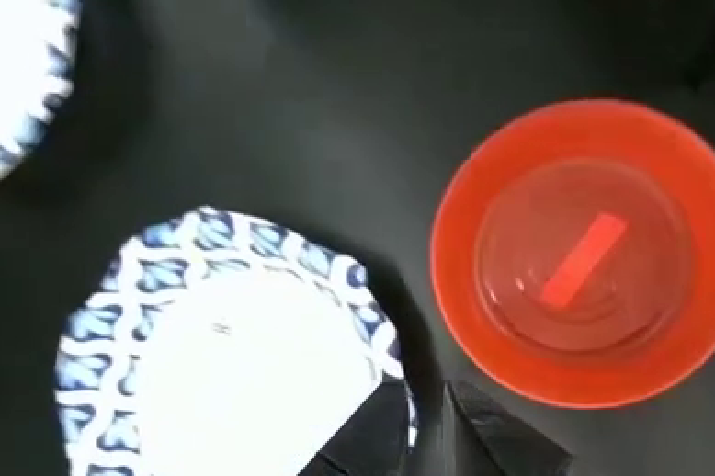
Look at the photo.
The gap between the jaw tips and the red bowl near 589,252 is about 7.2 inches.
